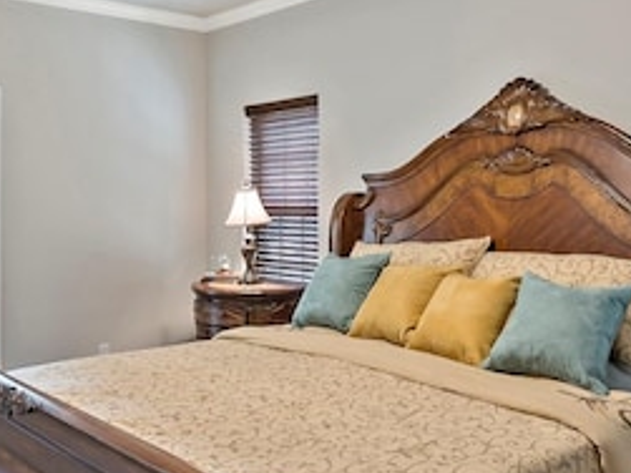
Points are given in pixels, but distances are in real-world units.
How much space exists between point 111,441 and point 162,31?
4.21 m

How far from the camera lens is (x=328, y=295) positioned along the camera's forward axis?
3570 mm

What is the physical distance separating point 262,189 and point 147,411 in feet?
10.2

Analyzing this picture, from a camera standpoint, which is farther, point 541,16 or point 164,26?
point 164,26

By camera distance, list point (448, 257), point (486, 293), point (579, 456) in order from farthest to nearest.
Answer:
point (448, 257)
point (486, 293)
point (579, 456)

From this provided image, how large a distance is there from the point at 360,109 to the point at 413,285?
1.61 meters

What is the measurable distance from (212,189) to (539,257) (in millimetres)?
3012

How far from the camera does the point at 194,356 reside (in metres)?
3.14

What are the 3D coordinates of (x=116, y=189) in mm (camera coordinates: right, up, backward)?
(-1350, 323, -5227)

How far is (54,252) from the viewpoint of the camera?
16.2ft

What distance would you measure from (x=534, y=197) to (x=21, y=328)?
3173 millimetres

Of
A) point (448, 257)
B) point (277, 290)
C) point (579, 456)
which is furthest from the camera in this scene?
point (277, 290)

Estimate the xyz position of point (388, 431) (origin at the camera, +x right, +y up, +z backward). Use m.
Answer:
(0.19, -0.52, -2.15)

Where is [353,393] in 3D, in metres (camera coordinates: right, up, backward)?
(0.12, -0.50, -2.55)

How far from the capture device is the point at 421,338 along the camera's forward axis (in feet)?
10.0

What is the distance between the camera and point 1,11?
4.63 m

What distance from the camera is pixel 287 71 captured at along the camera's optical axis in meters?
5.01

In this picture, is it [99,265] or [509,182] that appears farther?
[99,265]

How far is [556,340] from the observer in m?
2.65

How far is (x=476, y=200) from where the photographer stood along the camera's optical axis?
12.2 ft

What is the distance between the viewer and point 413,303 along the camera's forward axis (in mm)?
3212

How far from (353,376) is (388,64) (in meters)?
2.19

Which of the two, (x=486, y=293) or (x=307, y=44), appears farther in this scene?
(x=307, y=44)
